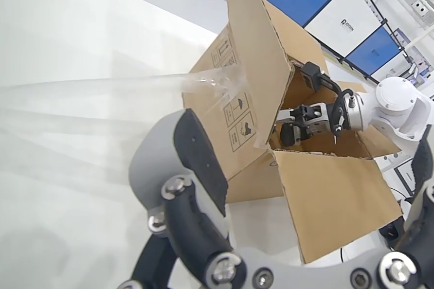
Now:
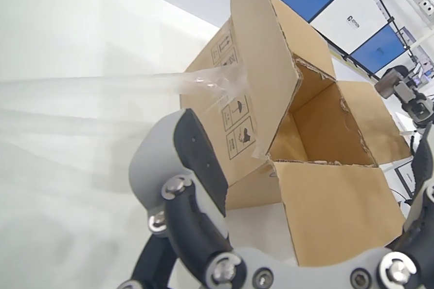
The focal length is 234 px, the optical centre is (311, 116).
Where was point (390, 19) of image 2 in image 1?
[384, 21]
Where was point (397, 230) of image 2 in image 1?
[392, 217]
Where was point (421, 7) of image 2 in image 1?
[414, 8]
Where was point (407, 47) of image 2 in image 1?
[402, 48]
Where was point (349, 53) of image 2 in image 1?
[344, 56]
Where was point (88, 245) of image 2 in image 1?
[104, 234]
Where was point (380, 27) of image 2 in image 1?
[374, 29]
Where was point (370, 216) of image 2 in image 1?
[365, 202]
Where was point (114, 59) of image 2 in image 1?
[120, 64]
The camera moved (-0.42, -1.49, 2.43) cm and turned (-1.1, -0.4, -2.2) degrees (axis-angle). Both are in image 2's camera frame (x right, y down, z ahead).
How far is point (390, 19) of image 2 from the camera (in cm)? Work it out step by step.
In image 1: (384, 21)
Lens distortion: small
With the camera's turn undone = (384, 21) rotated by (1.1, 0.4, 2.2) degrees = (390, 18)
Parallax in y = 18 − 19 = -1 px, too small to triangulate
Depth ≈ 404.0 cm
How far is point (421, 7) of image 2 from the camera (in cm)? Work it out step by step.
In image 1: (414, 8)
Lens distortion: small
With the camera's turn undone = (414, 8) rotated by (1.1, 0.4, 2.2) degrees = (421, 6)
Parallax in y = 6 − 7 = -1 px, too small to triangulate
Depth ≈ 691.2 cm
